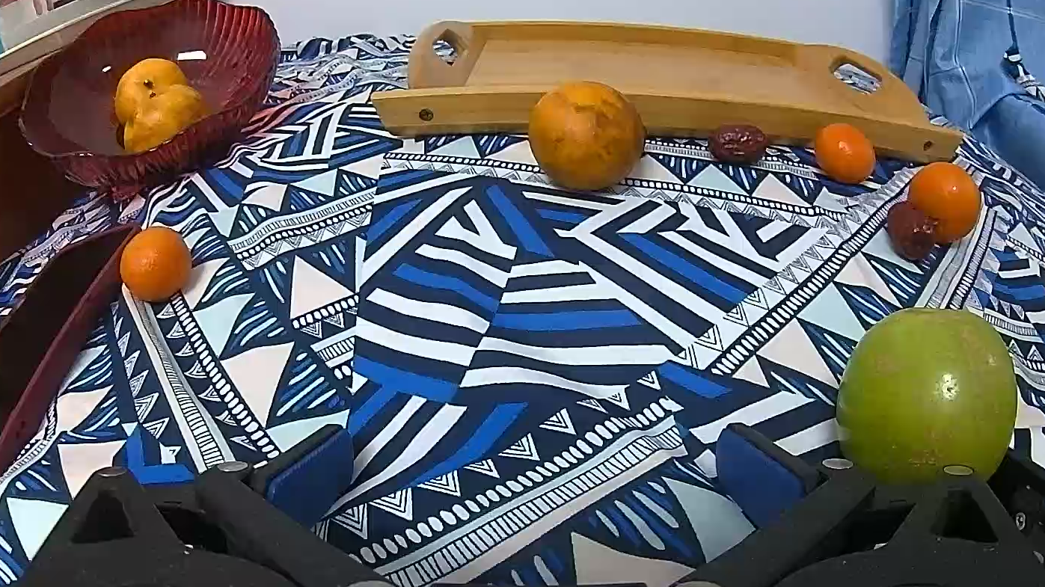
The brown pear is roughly 5.2 cm across.
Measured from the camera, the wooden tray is 39.4 cm away.
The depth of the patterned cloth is 19.7 cm.
